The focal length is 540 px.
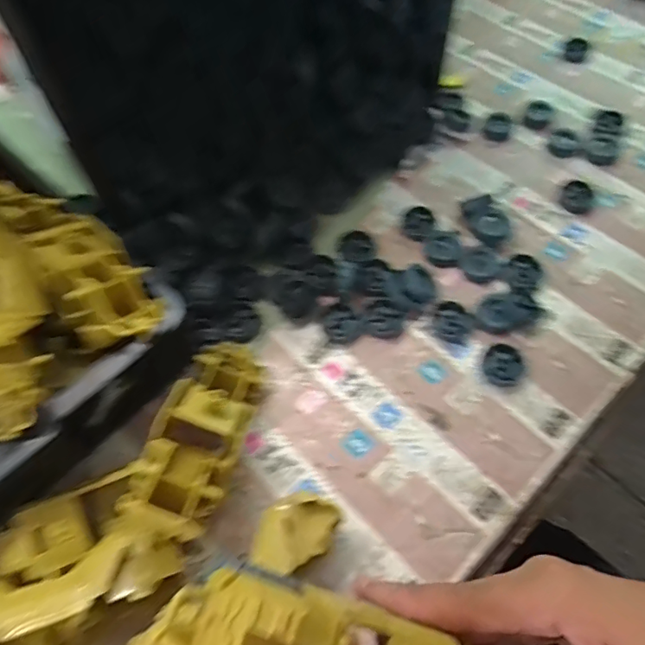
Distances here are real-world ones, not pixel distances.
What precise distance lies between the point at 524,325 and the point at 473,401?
8.5 cm

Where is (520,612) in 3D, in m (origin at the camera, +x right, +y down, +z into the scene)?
(0.093, 0.137, 0.253)

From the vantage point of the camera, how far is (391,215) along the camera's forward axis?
0.562 meters

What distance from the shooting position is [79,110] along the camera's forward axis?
1.509 ft

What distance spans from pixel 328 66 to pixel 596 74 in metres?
0.323

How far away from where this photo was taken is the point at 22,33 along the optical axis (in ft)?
1.240

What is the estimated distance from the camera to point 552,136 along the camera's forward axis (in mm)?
587

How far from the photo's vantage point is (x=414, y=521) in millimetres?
416

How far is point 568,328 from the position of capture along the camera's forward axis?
488 mm

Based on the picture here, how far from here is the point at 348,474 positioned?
43.6 centimetres

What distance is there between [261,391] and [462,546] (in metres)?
0.202

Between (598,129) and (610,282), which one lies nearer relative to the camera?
(610,282)

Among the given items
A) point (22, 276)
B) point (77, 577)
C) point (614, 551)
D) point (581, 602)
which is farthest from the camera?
point (614, 551)

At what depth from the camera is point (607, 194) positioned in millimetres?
549

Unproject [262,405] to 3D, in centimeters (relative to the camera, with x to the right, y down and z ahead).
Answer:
(-5.2, 7.2, 46.3)

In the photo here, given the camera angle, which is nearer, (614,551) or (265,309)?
(265,309)

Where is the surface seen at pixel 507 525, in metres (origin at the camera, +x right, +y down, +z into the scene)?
(0.142, 0.155, 0.412)

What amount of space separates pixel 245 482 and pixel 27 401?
0.176 meters

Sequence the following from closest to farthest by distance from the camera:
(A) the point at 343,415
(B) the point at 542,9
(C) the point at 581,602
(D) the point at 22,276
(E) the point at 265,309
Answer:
(C) the point at 581,602, (D) the point at 22,276, (A) the point at 343,415, (E) the point at 265,309, (B) the point at 542,9

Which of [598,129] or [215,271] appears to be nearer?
[215,271]

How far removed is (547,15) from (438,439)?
1.954 feet

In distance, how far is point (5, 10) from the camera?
14.35 inches

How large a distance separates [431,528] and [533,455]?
10.5 centimetres
